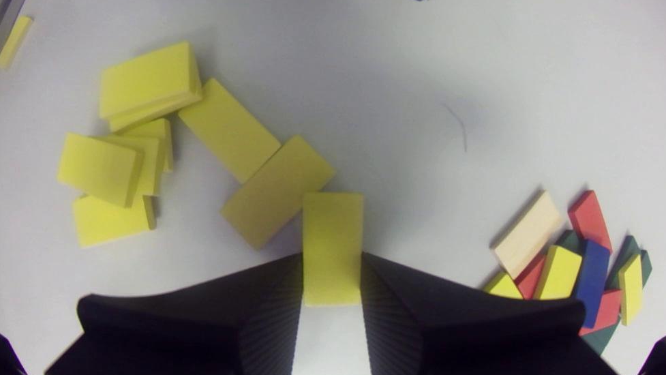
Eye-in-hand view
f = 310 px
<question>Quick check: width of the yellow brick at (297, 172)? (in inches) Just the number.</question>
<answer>0.8</answer>
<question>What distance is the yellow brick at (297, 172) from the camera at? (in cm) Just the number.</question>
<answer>11.4</answer>
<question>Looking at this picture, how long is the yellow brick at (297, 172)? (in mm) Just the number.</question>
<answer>42</answer>
